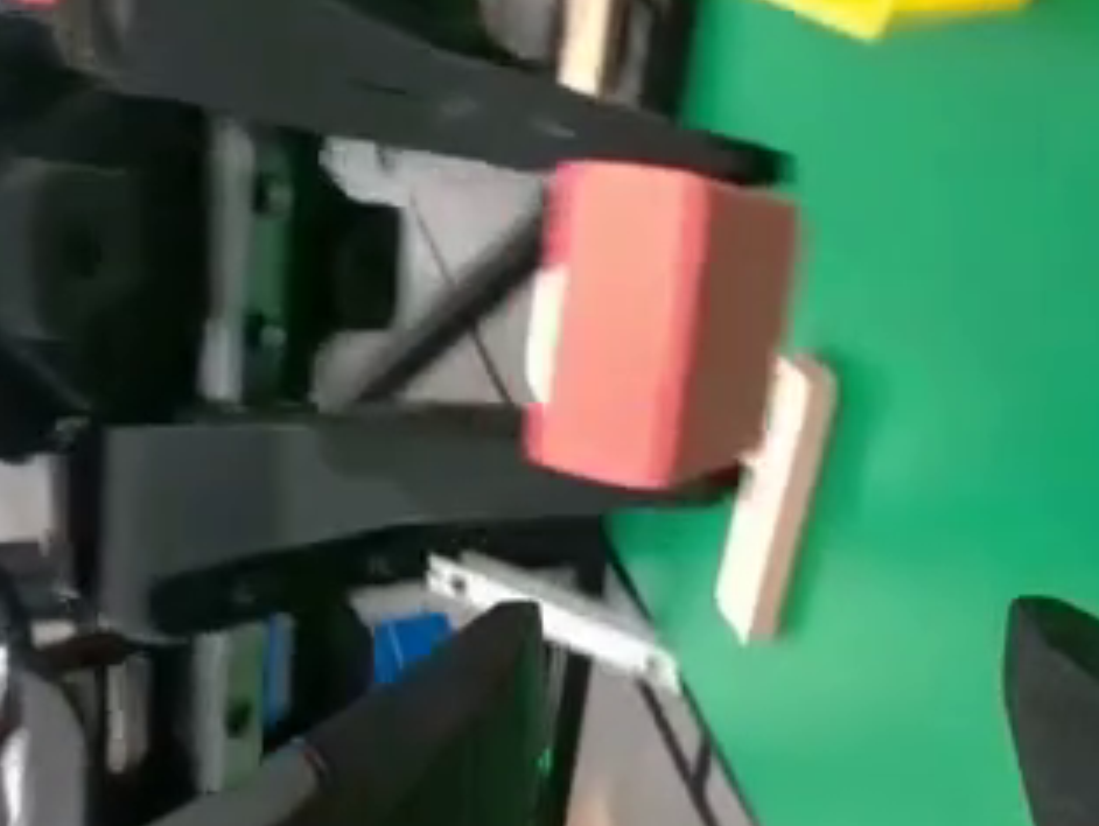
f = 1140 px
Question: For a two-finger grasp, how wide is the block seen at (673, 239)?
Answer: 25 mm.

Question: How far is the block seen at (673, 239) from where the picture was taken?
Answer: 104 mm.

